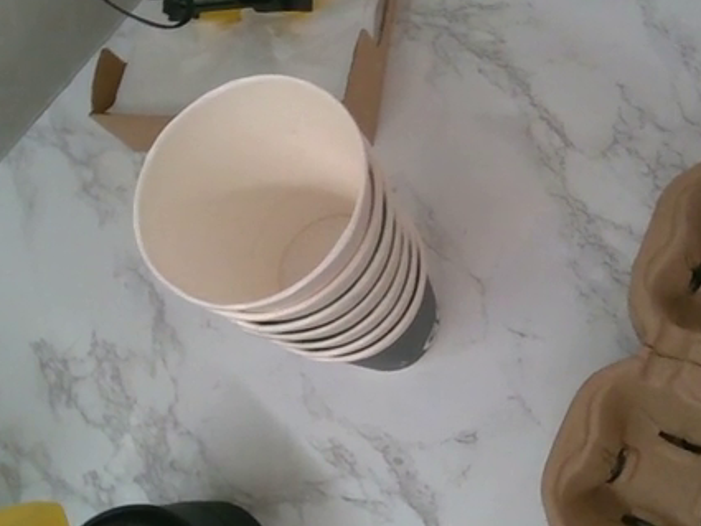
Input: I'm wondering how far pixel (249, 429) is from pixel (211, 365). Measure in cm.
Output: 5.5 cm
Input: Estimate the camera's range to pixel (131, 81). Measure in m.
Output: 0.527 m
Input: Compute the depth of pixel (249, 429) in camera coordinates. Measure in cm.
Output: 43.0 cm
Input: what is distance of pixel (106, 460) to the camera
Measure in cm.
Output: 45.7 cm
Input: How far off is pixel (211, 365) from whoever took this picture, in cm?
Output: 45.5 cm
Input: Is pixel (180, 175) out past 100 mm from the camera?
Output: yes
